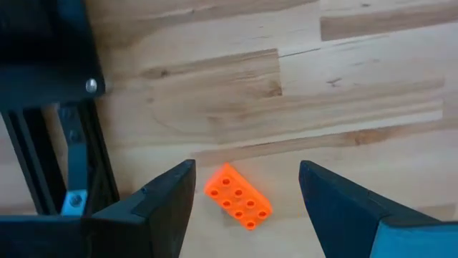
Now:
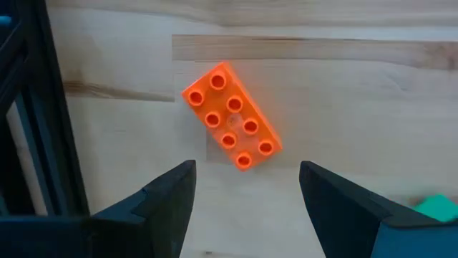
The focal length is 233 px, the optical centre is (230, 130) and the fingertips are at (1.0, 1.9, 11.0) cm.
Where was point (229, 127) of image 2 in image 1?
[237, 206]
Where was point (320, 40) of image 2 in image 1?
[282, 141]
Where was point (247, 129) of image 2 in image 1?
[248, 205]
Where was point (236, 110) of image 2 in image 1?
[239, 195]
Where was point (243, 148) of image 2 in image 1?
[248, 217]
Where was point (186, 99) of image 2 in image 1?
[208, 195]
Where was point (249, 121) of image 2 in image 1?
[249, 201]
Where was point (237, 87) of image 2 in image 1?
[238, 181]
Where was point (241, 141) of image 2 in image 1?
[246, 213]
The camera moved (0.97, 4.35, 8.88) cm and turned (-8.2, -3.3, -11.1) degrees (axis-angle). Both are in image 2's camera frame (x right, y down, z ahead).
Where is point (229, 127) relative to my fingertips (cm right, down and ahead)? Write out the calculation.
Match in image 1: (237, 206)
Lens distortion: small
Corrected for the turn = (237, 206) rotated by (8.2, 3.3, 11.1) degrees = (239, 172)
Parallax in y = 172 - 127 = 45 px
Pixels from centre = 172 - 130 = 42 px
Depth = (focal length × move down - pixels from centre × move ahead) / parallax = (233 × 4.35 - 42 × 8.88) / 45 = (1013.55 - 372.96) / 45 = 640.59 / 45 = 14.2 cm
Right of the camera = (x - centre x) × depth / focal length = (229 - 230) × 14.2 / 233 = -0.1 cm
Down from the camera = (y - centre y) × depth / focal length = (127 - 130) × 14.2 / 233 = -0.2 cm
From the fingertips = (right, down, depth) - fingertips = (-0.1, -0.2, 14.2) - (1.0, 1.9, 11.0) = (-1.1, -2.1, 3.2) cm
Between the fingers? no
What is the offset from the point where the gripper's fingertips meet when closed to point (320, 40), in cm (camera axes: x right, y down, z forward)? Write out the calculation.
Match in image 1: (282, 141)
Lens distortion: small
Corrected for the turn = (282, 141) rotated by (8.2, 3.3, 11.1) degrees = (296, 119)
Parallax in y = 119 - 40 = 79 px
Pixels from centre = 119 - 130 = -11 px
Depth = (focal length × move down - pixels from centre × move ahead) / parallax = (233 × 4.35 - (-11) × 8.88) / 79 = (1013.55 - (-97.68)) / 79 = 1111.23 / 79 = 14.1 cm
Right of the camera = (x - centre x) × depth / focal length = (320 - 230) × 14.1 / 233 = 5.4 cm
Down from the camera = (y - centre y) × depth / focal length = (40 - 130) × 14.1 / 233 = -5.4 cm
From the fingertips = (right, down, depth) - fingertips = (5.4, -5.4, 14.1) - (1.0, 1.9, 11.0) = (4.4, -7.3, 3.1) cm
Between the fingers? no
